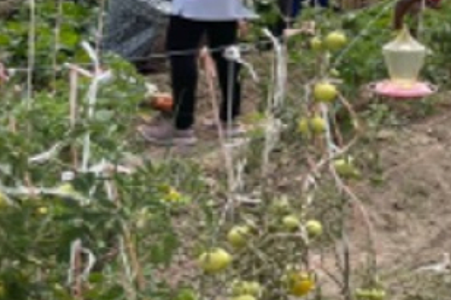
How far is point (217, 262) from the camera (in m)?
3.254
